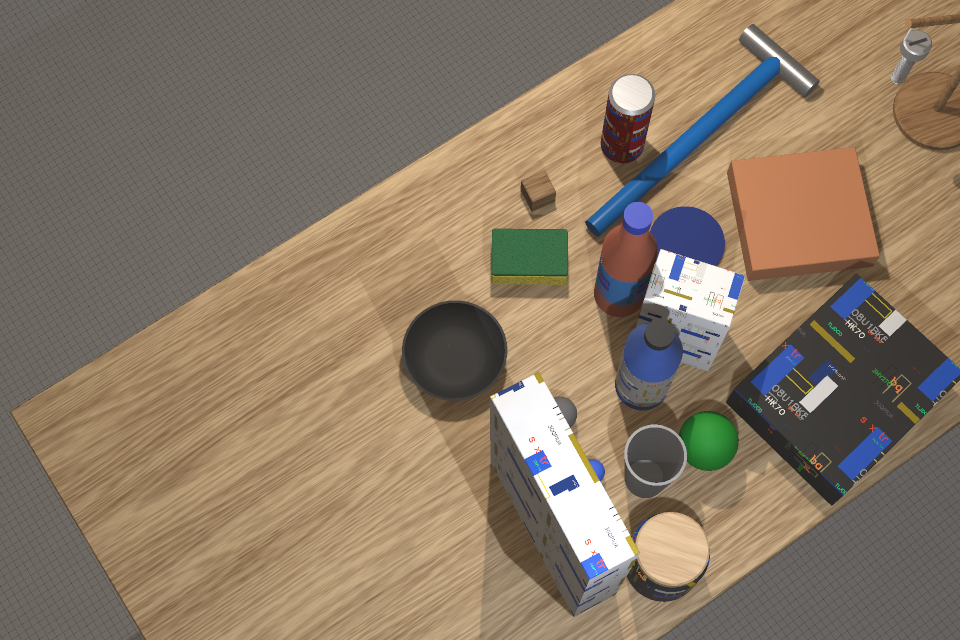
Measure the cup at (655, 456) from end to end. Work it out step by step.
True size ~ 7.5 cm
Opposite edges: (655, 425), (655, 495)
Apparent size = 495 - 425 = 70 px
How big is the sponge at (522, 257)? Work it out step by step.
True size ~ 8.7 cm
Opposite edges: (492, 257), (567, 257)
Apparent size = 567 - 492 = 75 px
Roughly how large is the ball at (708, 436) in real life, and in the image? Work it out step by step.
True size ~ 6.4 cm
Opposite edges: (701, 412), (719, 468)
Apparent size = sqrt((719 - 701)**2 + (468 - 412)**2) = 59 px
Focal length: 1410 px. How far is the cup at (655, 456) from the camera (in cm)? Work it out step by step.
Distance = focal length * true size / apparent size = 1410 * 7.5 / 70 = 151.1 cm
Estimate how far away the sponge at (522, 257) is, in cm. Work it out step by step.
Distance = focal length * true size / apparent size = 1410 * 8.7 / 75 = 163.6 cm
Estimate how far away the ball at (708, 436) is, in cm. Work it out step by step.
Distance = focal length * true size / apparent size = 1410 * 6.4 / 59 = 152.9 cm
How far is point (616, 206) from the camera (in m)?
1.667
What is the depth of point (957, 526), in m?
2.450
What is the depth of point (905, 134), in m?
1.715
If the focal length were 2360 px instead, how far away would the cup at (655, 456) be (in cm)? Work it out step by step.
Distance = focal length * true size / apparent size = 2360 * 7.5 / 70 = 252.9 cm
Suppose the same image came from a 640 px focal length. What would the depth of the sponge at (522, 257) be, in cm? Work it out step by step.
Distance = focal length * true size / apparent size = 640 * 8.7 / 75 = 74.2 cm
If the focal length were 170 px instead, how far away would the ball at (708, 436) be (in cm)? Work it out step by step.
Distance = focal length * true size / apparent size = 170 * 6.4 / 59 = 18.4 cm
